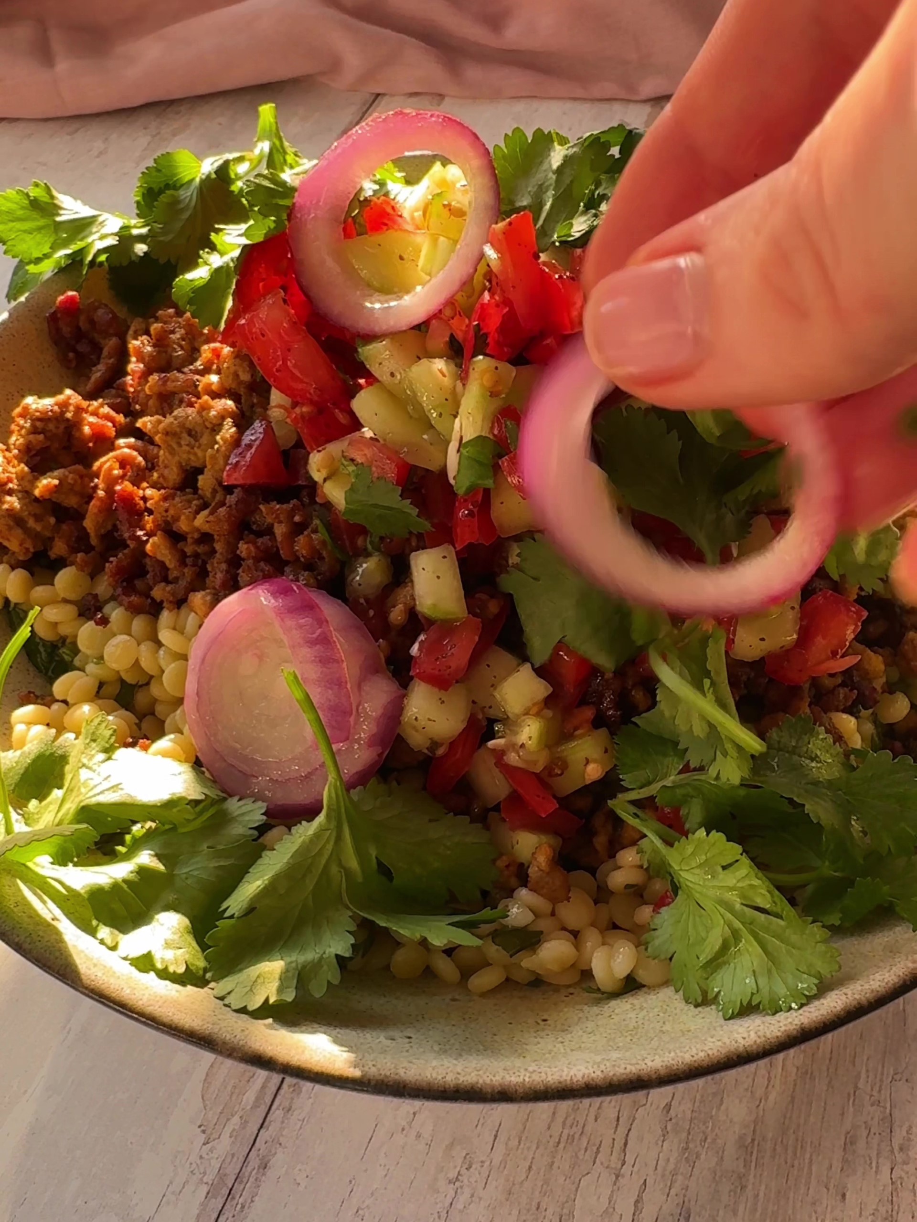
Tip to tip, the diced tomato at (293,361) measures about 2.5 cm.
Width-wise, the sliced red onion at (625,549) comes in at 4.4 cm.
The camera sees the cilantro sprig at (346,886) at a depth of 23.9 cm.
